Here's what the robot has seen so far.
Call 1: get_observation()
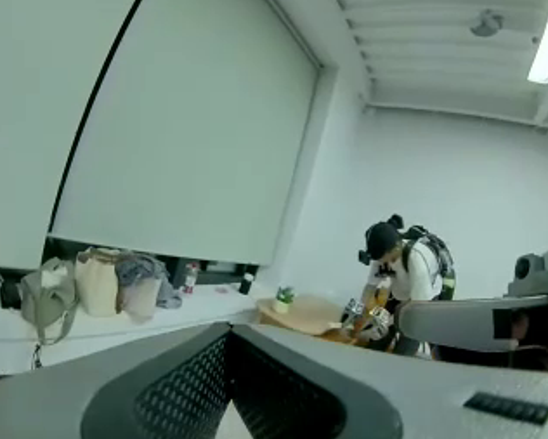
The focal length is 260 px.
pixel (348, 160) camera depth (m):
2.93
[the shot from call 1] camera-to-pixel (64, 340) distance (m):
0.83
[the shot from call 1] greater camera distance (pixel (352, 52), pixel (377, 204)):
pixel (377, 204)
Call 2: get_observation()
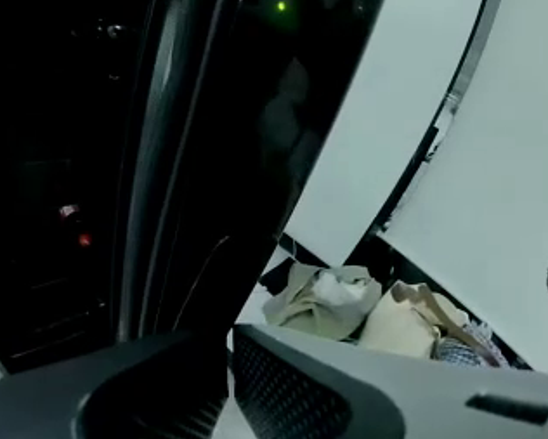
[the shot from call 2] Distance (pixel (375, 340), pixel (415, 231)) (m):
0.32
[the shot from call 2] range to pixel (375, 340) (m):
0.61
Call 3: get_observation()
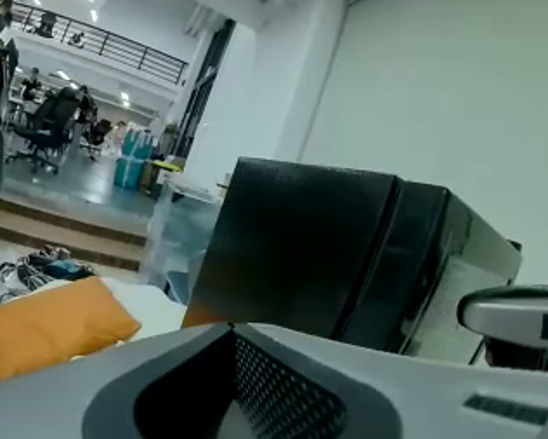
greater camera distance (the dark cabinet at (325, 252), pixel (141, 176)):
pixel (141, 176)
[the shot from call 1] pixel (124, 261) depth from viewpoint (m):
1.10
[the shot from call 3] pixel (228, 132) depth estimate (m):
2.46
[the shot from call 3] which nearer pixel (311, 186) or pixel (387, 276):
pixel (387, 276)
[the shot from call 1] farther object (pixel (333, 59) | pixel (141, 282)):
pixel (333, 59)
